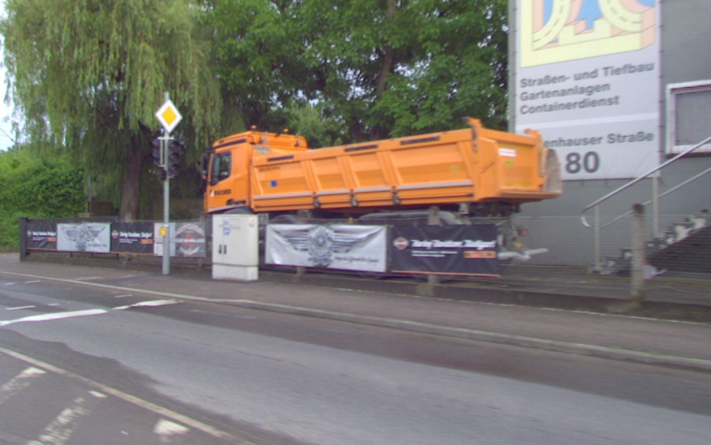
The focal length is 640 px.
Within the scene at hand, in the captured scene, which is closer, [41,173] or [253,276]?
[253,276]

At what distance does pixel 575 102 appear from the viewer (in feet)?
48.9

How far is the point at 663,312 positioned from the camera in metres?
9.04

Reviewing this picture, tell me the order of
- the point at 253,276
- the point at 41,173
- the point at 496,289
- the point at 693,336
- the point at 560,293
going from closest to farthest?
1. the point at 693,336
2. the point at 560,293
3. the point at 496,289
4. the point at 253,276
5. the point at 41,173

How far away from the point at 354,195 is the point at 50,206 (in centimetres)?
3168

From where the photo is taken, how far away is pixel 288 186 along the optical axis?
569 inches

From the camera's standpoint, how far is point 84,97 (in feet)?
68.8

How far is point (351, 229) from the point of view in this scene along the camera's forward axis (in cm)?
1203

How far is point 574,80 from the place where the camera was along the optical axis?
1490cm

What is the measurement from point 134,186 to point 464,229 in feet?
62.1

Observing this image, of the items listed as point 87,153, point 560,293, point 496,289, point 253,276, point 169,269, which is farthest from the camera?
point 87,153

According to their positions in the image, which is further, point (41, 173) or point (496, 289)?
point (41, 173)

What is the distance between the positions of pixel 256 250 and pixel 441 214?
164 inches

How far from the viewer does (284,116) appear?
29.5m

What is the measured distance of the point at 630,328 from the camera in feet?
27.6

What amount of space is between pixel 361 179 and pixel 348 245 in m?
1.71

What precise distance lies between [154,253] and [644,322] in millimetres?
10972

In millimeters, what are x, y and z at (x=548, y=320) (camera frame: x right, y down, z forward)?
(2500, 1250, 8903)

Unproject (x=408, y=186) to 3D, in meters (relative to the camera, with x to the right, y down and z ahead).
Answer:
(0.98, -0.68, 12.45)

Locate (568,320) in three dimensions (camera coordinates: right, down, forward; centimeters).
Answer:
(276, 125, 892)

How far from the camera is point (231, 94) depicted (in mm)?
21409

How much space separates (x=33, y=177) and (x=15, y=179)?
127 centimetres

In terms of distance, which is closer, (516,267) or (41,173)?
(516,267)
